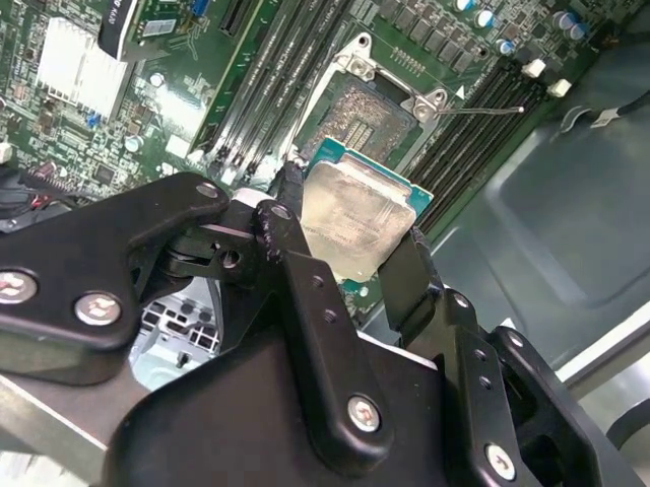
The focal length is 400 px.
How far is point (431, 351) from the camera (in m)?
0.102
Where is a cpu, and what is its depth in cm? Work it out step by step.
Pixel: (355, 218)
Opposite edges: (304, 188), (397, 243)
Span in pixels = √((397 - 304)² + (243 - 188)²) = 108 px
True span ≈ 4.1 cm
Distance from the camera = focal length · true span / span in pixels = 400 · 4.1 / 108 = 15.2 cm
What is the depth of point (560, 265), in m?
0.187
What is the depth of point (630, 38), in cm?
21.2
